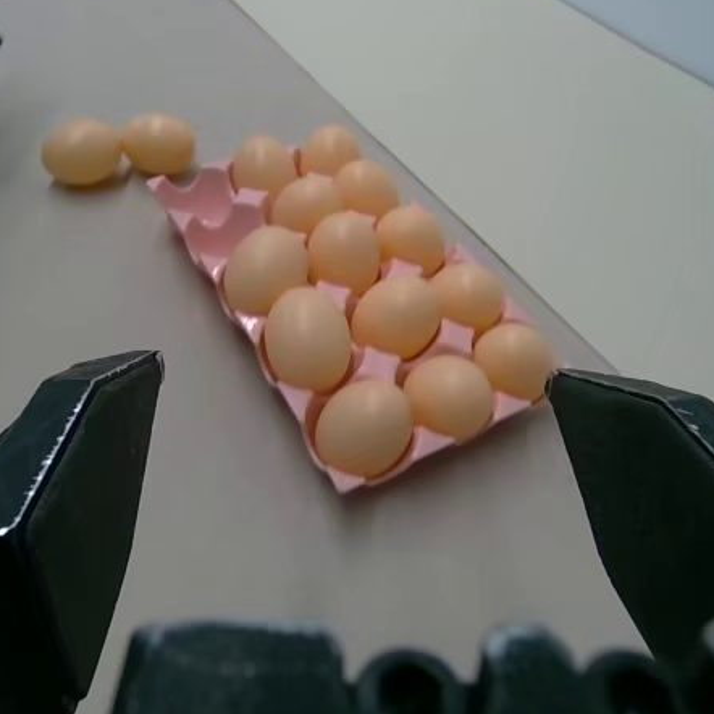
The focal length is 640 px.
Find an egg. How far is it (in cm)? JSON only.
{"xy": [364, 427], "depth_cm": 26.5}
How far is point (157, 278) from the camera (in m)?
0.368
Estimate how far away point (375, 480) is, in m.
0.270
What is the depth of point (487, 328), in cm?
32.2
